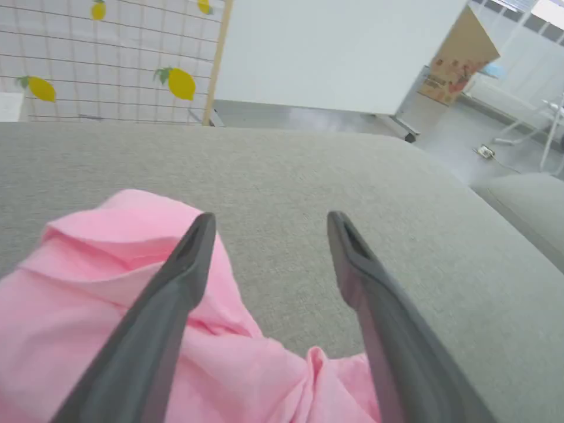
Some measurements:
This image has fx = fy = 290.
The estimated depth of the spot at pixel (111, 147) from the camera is 28.5 centimetres.
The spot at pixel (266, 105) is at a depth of 122.9 centimetres.
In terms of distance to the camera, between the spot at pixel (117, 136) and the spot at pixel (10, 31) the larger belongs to the spot at pixel (10, 31).
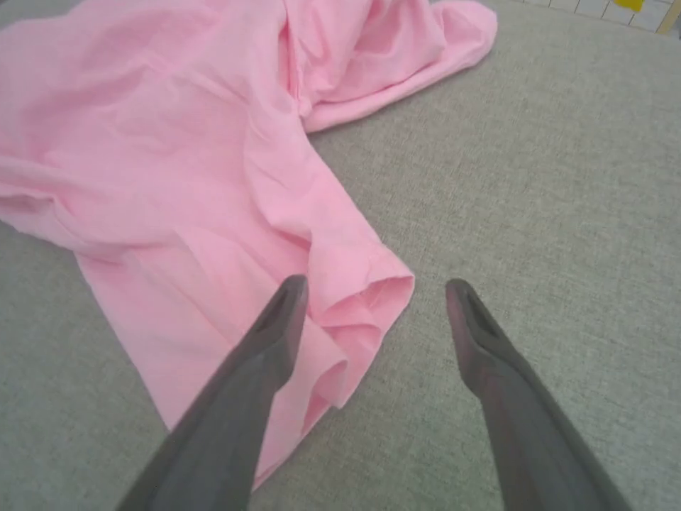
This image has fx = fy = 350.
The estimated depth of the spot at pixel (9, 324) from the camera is 16.7 centimetres.
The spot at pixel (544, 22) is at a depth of 23.6 centimetres.
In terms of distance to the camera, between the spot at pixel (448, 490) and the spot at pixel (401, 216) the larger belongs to the spot at pixel (401, 216).
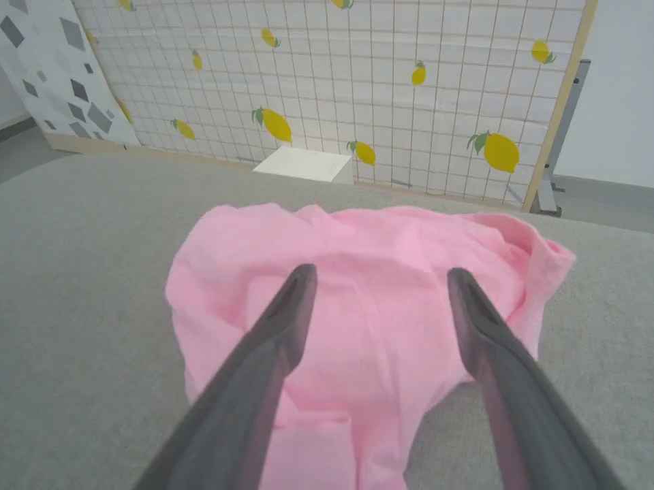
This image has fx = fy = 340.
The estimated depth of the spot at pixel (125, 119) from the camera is 120.7 centimetres.
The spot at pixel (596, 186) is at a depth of 83.5 centimetres.
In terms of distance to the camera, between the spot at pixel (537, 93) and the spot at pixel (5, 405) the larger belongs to the spot at pixel (537, 93).
